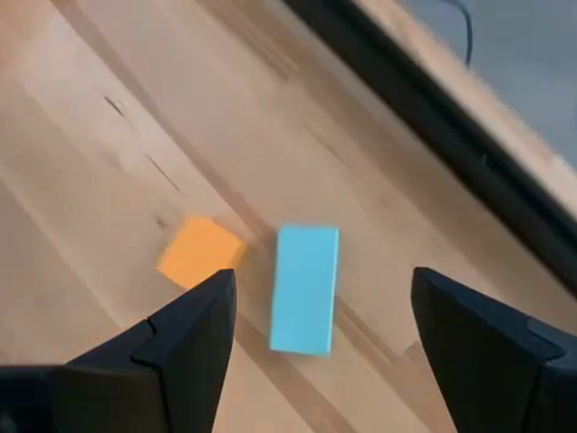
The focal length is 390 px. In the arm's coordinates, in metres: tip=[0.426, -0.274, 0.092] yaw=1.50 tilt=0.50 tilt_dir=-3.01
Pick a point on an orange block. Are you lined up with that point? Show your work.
Orange block: at (203, 250)
Spot straight below the gripper: (330, 277)
Gap right in the picture: about -0.057 m
Gap up in the picture: about 0.012 m
Picture right, in the arm's axes = (cos(yaw), sin(yaw)) = (cos(1.50), sin(1.50)) = (0.071, 0.997)
Picture up, in the arm's axes = (-sin(yaw), cos(yaw)) = (-0.997, 0.071)
Move = gap right * picture right + gap up * picture up = -0.057 * (0.071, 0.997) + 0.012 * (-0.997, 0.071) = (-0.016, -0.056) m
New position = tip + move = (0.426, -0.274) + (-0.016, -0.056) = (0.410, -0.330) m
Distance to move = sqrt((-0.016)^2 + (-0.056)^2) = 0.058 m
Lined up (within 0.02 m)? 0.058 >= 0.02, so no
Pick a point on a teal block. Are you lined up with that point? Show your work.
Teal block: at (303, 290)
Spot straight below the gripper: (330, 277)
Gap right in the picture: about -0.013 m
Gap up in the picture: about -0.006 m
Picture right, in the arm's axes = (cos(yaw), sin(yaw)) = (cos(1.50), sin(1.50)) = (0.071, 0.997)
Picture up, in the arm's axes = (-sin(yaw), cos(yaw)) = (-0.997, 0.071)
Move = gap right * picture right + gap up * picture up = -0.013 * (0.071, 0.997) + (-0.006) * (-0.997, 0.071) = (0.005, -0.013) m
New position = tip + move = (0.426, -0.274) + (0.005, -0.013) = (0.431, -0.287) m
Distance to move = sqrt(0.005^2 + (-0.013)^2) = 0.014 m
Lined up (within 0.02 m)? 0.014 < 0.02, so yes
